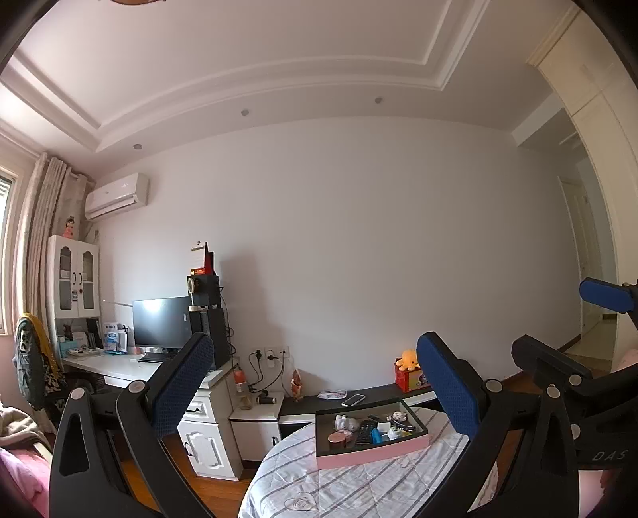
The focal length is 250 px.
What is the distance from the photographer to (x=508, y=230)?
66.97 inches

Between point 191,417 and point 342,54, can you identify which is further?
point 342,54

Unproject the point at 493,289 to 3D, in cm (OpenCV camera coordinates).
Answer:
(149.5, 23.0, 162.7)

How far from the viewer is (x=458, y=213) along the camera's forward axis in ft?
5.664

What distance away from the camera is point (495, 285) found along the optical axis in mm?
1633

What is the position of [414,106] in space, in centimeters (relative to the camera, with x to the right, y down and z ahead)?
(88.5, -135.2, 169.7)

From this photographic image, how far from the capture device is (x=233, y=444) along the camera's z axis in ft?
3.631

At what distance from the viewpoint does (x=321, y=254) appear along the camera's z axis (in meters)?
1.684

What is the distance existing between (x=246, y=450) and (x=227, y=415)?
28.1cm

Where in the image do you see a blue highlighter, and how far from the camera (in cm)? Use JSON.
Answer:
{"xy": [375, 436], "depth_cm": 51.2}

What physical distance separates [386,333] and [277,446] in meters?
1.217

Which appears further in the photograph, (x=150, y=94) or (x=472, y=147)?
(x=472, y=147)

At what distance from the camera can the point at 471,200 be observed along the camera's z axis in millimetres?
1743

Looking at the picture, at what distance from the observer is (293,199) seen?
1.751 meters

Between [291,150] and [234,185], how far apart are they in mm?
531

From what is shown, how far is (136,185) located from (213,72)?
3.705ft

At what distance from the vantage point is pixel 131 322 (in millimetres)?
1633

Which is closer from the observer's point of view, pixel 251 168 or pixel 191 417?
pixel 191 417
